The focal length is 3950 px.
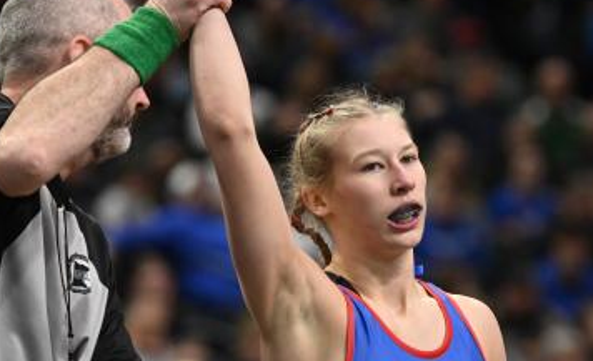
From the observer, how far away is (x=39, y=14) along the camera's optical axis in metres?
8.32

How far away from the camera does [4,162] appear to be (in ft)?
24.4

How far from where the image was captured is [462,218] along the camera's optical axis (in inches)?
1050

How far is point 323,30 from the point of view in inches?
1124

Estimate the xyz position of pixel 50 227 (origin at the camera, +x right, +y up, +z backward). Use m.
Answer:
(-0.51, -0.10, -8.18)

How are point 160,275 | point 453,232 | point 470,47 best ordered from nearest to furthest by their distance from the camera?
point 160,275, point 453,232, point 470,47

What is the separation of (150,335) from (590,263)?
7007 mm

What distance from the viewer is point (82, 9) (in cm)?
835

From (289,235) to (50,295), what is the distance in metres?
0.61

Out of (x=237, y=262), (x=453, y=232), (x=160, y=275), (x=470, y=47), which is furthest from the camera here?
(x=470, y=47)

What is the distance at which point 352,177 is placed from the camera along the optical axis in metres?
8.23

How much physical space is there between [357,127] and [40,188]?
0.68 m

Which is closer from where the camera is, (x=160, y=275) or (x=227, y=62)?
(x=227, y=62)

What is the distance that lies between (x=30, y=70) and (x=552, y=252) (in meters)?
19.1

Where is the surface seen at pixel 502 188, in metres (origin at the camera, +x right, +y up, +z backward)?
(1.49, -0.06, -28.54)

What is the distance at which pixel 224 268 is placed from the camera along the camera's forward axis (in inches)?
971

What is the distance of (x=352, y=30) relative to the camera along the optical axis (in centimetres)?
3016

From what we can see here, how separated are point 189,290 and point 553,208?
4.25 m

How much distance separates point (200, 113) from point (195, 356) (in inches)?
512

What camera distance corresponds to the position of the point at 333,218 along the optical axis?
8391 mm

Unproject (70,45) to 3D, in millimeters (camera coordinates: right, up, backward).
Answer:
(-474, 283, -8315)

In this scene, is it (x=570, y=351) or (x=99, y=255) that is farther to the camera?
(x=570, y=351)

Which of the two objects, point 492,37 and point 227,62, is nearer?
point 227,62
